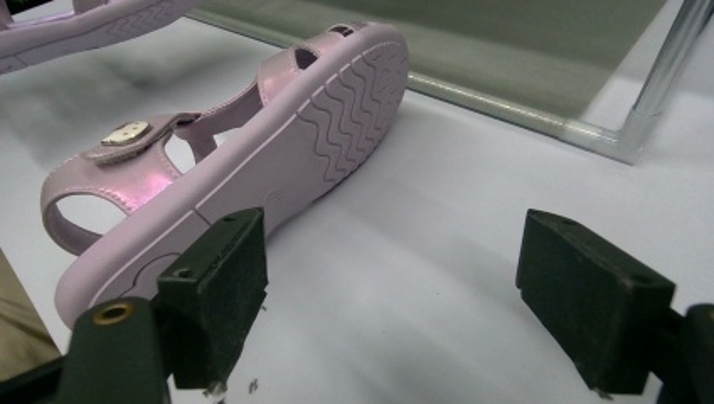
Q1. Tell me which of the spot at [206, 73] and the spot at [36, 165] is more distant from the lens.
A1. the spot at [206, 73]

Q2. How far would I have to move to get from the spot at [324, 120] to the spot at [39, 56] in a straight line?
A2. around 197 millimeters

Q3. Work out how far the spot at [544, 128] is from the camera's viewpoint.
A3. around 190 millimeters

